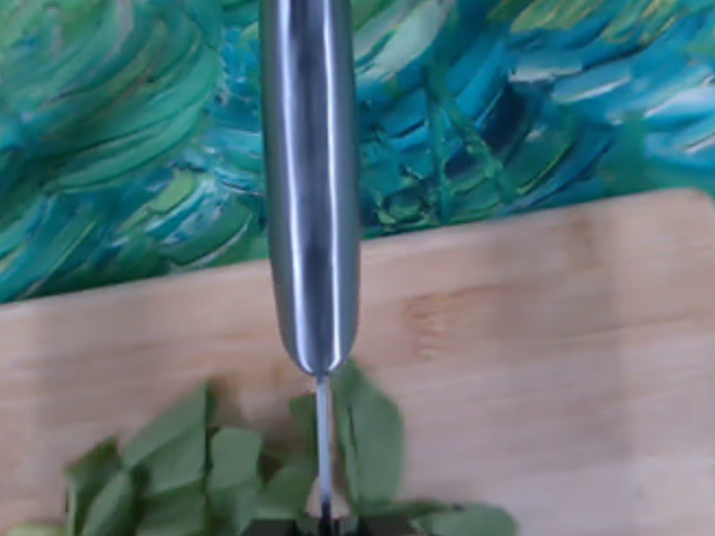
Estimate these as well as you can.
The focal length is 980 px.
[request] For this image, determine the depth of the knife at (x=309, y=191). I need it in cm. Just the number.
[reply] 16.9
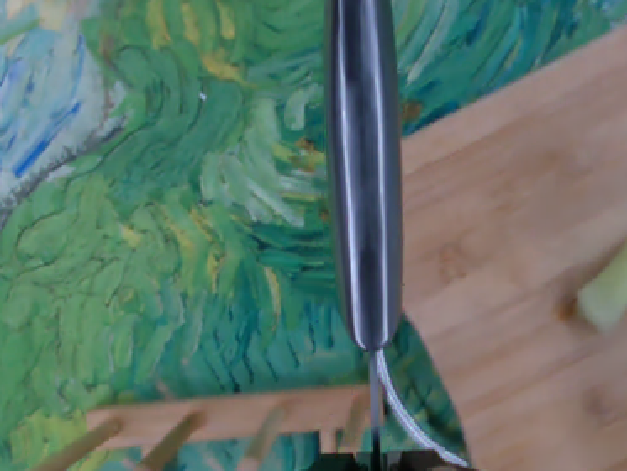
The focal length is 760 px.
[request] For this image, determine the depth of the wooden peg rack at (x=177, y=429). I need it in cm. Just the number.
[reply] 36.0
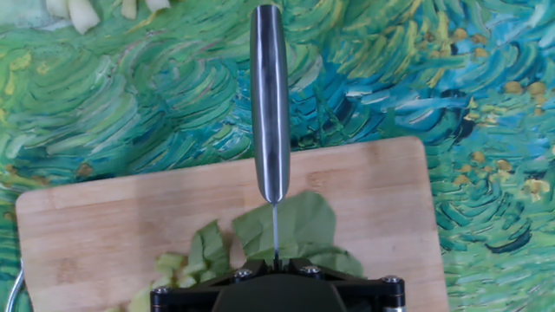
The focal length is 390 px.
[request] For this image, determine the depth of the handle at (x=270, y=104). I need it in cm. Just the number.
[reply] 13.2
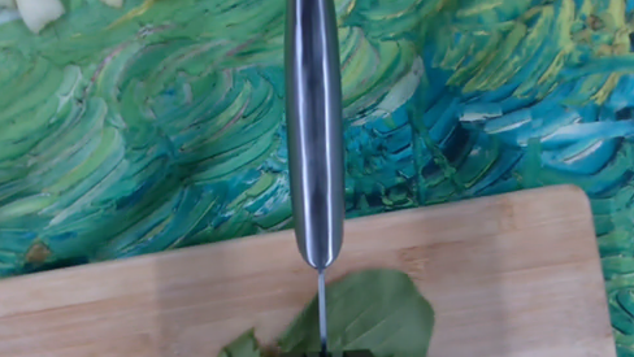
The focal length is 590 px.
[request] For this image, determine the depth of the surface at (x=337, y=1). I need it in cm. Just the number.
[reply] 29.9
